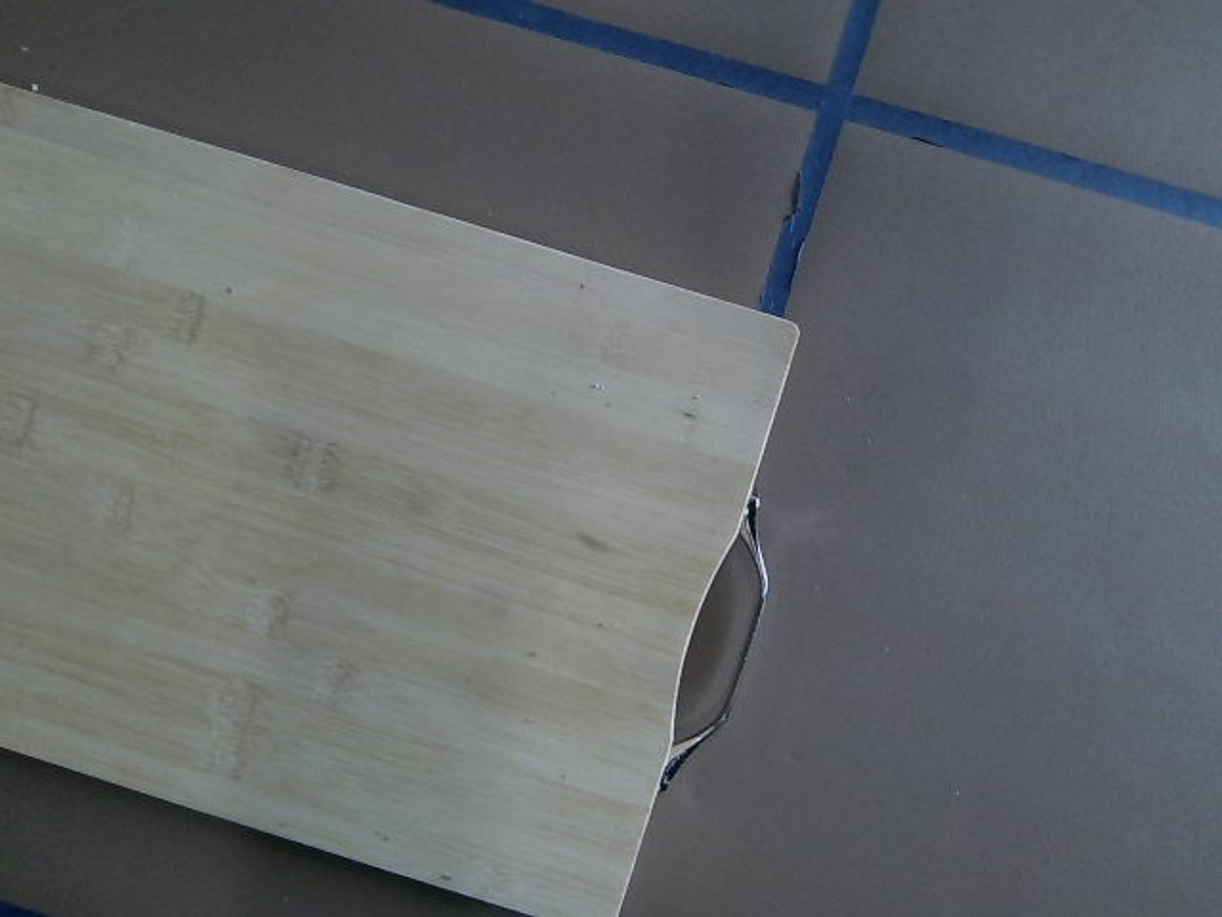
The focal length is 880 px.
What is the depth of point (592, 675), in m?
0.33
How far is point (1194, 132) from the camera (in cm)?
33.2
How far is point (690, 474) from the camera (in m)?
0.33
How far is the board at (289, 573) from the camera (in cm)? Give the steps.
Physical size ≈ 24.2 cm
Opposite edges: (216, 814), (401, 205)
Apparent size = √((401 − 216)² + (814 − 205)²) = 636 px
Distance = focal length × physical size ÷ apparent size = 880 × 24.2 ÷ 636 = 33.5 cm
